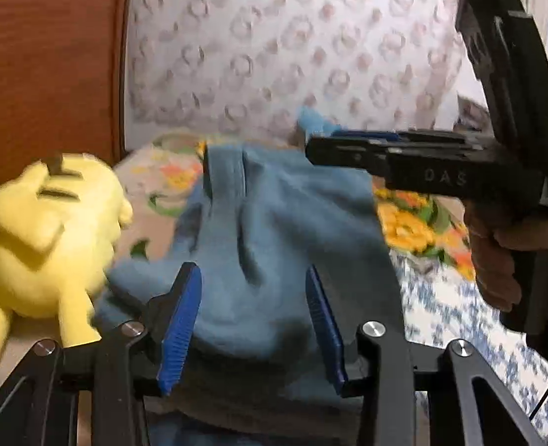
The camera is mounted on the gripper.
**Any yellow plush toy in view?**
yes

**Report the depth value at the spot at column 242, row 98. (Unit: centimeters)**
176 centimetres

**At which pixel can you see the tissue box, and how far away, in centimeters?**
not in frame

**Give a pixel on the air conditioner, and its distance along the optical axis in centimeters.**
not in this picture

